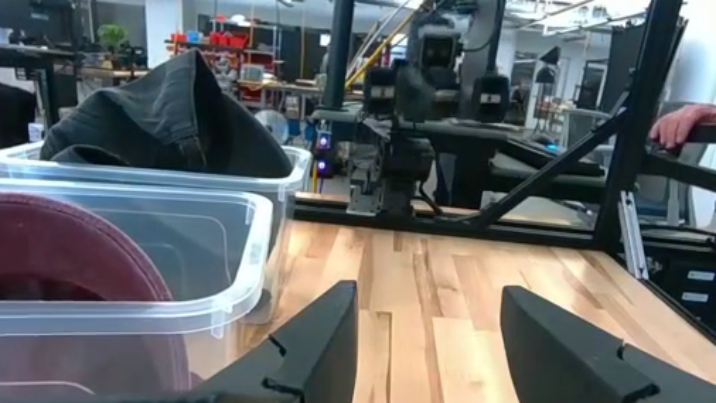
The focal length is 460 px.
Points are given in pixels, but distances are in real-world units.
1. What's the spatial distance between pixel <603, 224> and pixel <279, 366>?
749 mm
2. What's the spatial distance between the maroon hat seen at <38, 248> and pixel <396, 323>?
300 mm
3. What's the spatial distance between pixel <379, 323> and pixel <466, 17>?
844 mm
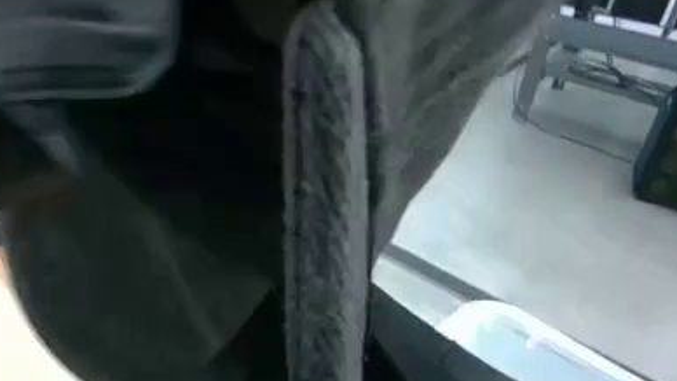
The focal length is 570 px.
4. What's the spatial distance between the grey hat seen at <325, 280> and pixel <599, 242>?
2698 mm
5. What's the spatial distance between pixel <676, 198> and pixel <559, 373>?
2655 mm
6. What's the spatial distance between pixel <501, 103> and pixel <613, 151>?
742 mm
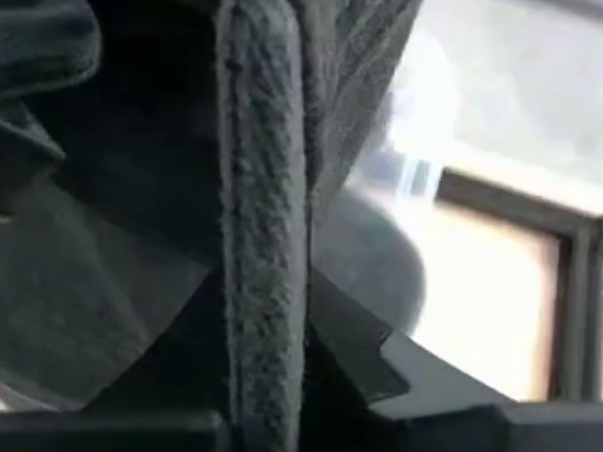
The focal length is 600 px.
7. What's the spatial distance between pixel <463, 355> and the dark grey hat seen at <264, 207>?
361 mm
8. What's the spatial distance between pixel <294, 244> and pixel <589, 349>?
411 mm
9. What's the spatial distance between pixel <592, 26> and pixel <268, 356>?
1844 mm
